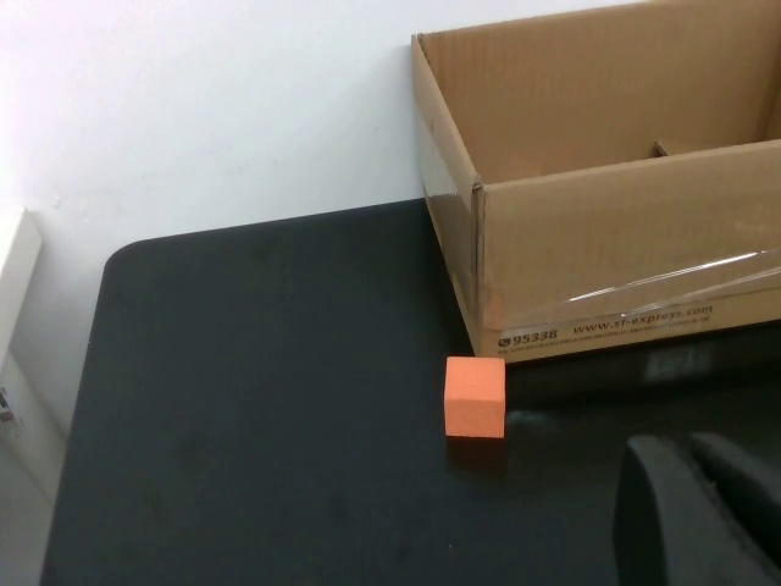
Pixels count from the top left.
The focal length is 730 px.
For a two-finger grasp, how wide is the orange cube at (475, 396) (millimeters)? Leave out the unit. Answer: 37
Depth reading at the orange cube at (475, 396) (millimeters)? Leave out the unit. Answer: 450
